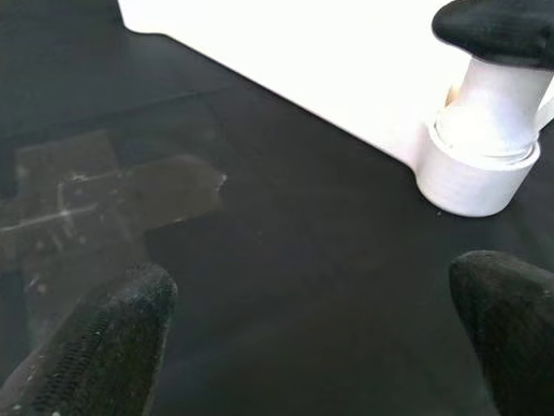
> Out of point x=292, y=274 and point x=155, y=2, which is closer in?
point x=292, y=274
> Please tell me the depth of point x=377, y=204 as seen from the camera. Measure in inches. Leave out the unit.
10.2
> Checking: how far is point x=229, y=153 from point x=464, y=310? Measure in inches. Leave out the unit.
8.7
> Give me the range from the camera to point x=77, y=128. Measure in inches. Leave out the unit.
12.3
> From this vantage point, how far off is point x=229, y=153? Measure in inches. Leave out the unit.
11.6
